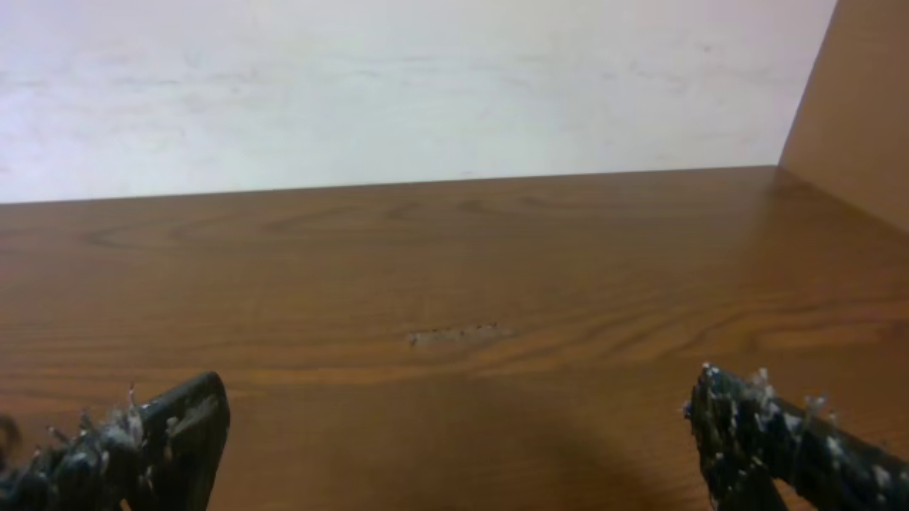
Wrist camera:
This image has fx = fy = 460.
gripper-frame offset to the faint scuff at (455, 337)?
The hand-frame displacement from the fingertips to the faint scuff at (455, 337) is 0.2 centimeters right, 13.4 centimeters down and 22.4 centimeters forward.

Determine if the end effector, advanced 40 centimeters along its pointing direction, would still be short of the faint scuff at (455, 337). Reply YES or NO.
NO.

